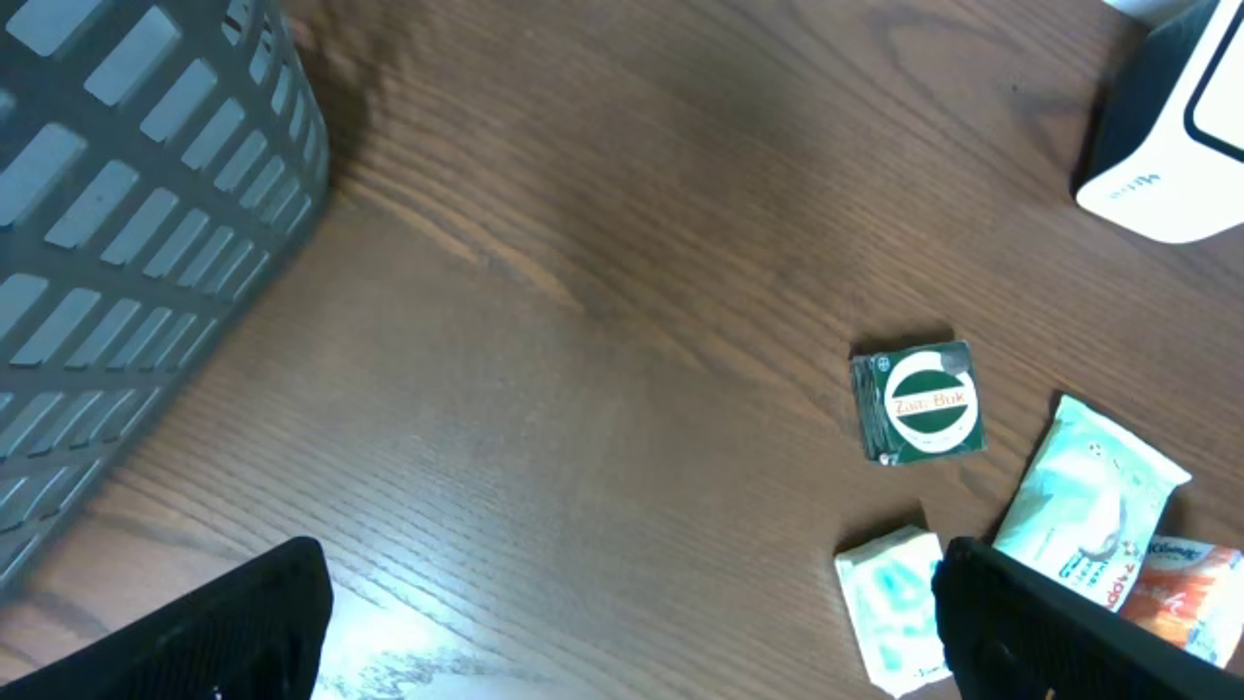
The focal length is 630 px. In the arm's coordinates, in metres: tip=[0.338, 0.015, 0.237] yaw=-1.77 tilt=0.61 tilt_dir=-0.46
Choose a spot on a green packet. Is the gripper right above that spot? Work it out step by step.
Green packet: at (918, 401)
Spot straight below the gripper: (541, 476)
Gap right in the image ≈ 0.202 m
Gap up in the image ≈ 0.041 m
Image right, in the arm's axes = (cos(yaw), sin(yaw)) = (cos(-1.77), sin(-1.77)) = (-0.198, -0.980)
Image up, in the arm's axes = (-sin(yaw), cos(yaw)) = (0.980, -0.198)
Move = gap right * image right + gap up * image up = 0.202 * (-0.198, -0.980) + 0.041 * (0.980, -0.198) = (0.000, -0.206) m
Goal = tip + move = (0.338, 0.015) + (0.000, -0.206) = (0.338, -0.191) m
Distance to move = sqrt(0.000^2 + (-0.206)^2) = 0.206 m
Lined up (within 0.02 m)? 0.206 >= 0.02, so no
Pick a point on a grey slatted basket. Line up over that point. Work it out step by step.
Grey slatted basket: at (166, 135)
Spot straight below the gripper: (541, 476)
Gap right in the image ≈ -0.119 m
Gap up in the image ≈ 0.105 m
Image right, in the arm's axes = (cos(yaw), sin(yaw)) = (cos(-1.77), sin(-1.77)) = (-0.198, -0.980)
Image up, in the arm's axes = (-sin(yaw), cos(yaw)) = (0.980, -0.198)
Move = gap right * image right + gap up * image up = -0.119 * (-0.198, -0.980) + 0.105 * (0.980, -0.198) = (0.126, 0.096) m
Goal = tip + move = (0.338, 0.015) + (0.126, 0.096) = (0.464, 0.111) m
Distance to move = sqrt(0.126^2 + 0.096^2) = 0.158 m
Already lined up (within 0.02 m)? 0.158 >= 0.02, so no
